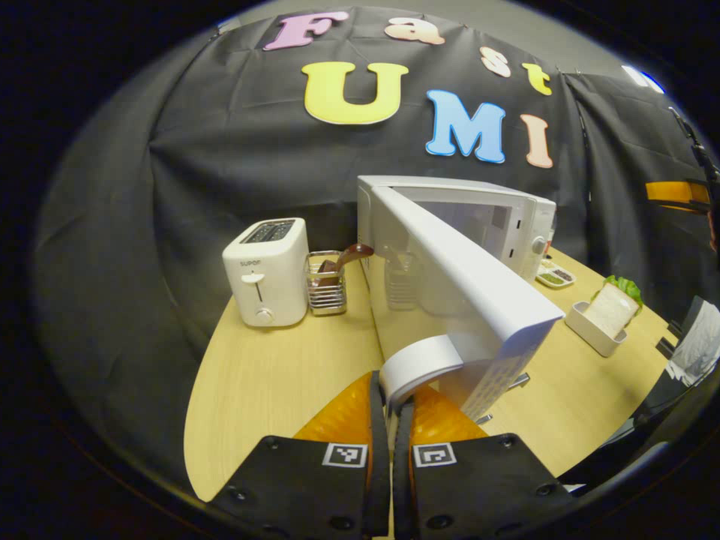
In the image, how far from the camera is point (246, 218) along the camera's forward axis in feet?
2.136

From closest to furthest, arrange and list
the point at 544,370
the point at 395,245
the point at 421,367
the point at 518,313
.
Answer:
the point at 518,313, the point at 421,367, the point at 395,245, the point at 544,370

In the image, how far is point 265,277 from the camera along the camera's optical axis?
1.242 feet

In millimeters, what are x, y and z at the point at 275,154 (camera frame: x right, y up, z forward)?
(-251, 376, 586)

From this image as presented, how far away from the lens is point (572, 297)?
480 millimetres

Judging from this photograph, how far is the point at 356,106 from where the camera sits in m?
0.570

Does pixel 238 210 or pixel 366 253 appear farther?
pixel 238 210

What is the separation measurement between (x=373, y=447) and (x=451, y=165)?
0.873 metres

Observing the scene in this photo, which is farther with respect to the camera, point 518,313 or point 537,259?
point 537,259

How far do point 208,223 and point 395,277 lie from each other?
2.185 feet

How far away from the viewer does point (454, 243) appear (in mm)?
138

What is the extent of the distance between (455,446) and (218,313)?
93.6 cm

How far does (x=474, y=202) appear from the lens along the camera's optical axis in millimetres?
411

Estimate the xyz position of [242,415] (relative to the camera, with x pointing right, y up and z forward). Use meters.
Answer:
(-0.173, -0.227, 0.248)

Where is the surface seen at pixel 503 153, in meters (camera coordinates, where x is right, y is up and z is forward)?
(0.550, 0.536, 0.718)

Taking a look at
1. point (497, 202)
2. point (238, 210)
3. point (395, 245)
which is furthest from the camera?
point (238, 210)

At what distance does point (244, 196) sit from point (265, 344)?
1.594ft

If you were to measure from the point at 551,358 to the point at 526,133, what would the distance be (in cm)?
100.6

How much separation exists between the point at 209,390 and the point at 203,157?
0.675 m

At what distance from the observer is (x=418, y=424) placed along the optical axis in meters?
0.080

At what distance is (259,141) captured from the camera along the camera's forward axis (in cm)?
55.5

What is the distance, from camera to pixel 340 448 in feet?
0.198

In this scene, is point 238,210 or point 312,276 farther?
point 238,210
